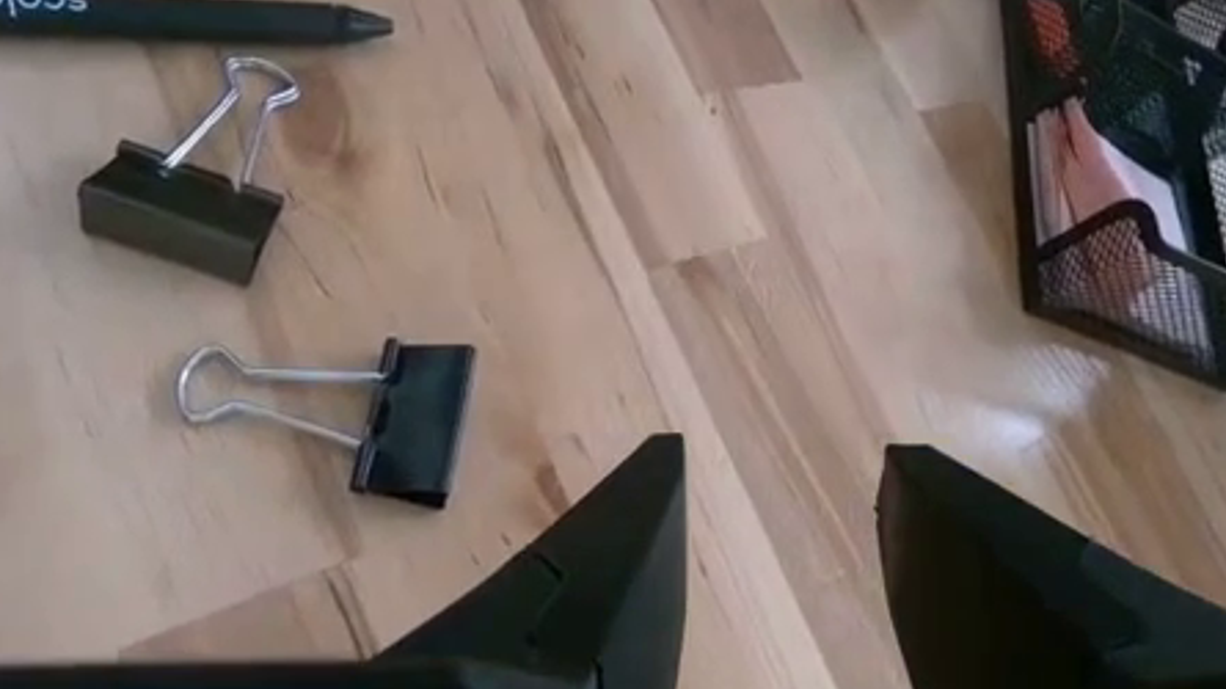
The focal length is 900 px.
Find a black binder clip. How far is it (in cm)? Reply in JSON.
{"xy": [406, 445], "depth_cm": 18.3}
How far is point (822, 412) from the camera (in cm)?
24.6
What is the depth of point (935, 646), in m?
0.084
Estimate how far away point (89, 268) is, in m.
0.174
